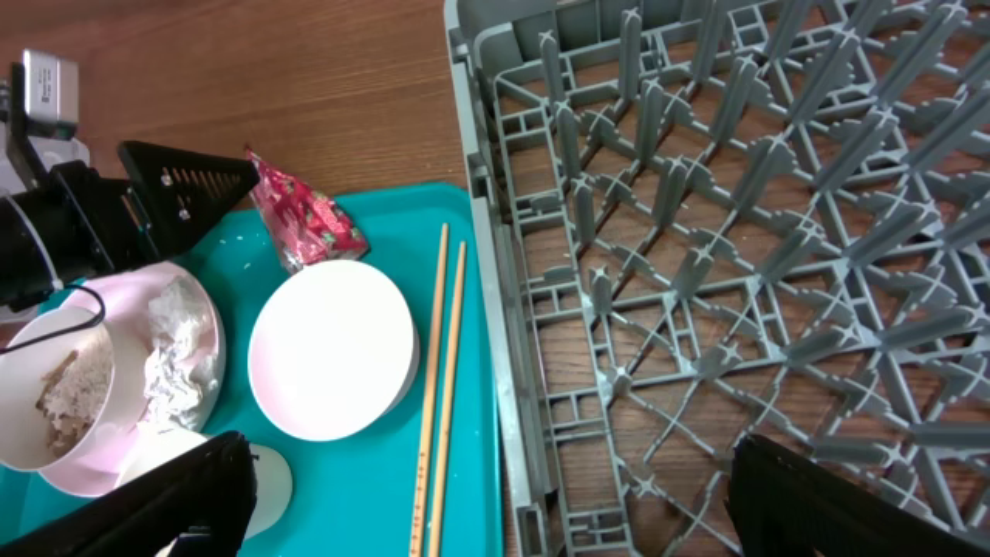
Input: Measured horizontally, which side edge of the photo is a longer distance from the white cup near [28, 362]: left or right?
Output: right
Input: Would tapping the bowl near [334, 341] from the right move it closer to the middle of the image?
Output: no
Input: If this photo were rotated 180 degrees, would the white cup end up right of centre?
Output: yes
